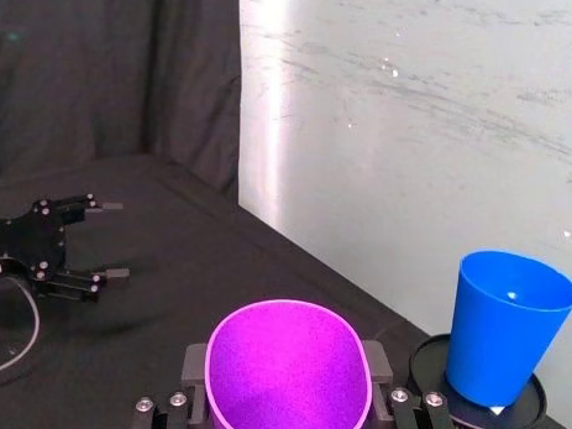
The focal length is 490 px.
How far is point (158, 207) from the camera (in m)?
0.729
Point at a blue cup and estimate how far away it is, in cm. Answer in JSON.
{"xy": [498, 322], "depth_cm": 26.5}
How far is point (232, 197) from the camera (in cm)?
102.1
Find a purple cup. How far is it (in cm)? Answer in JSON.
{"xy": [287, 364], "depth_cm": 17.0}
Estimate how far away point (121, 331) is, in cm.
48.1
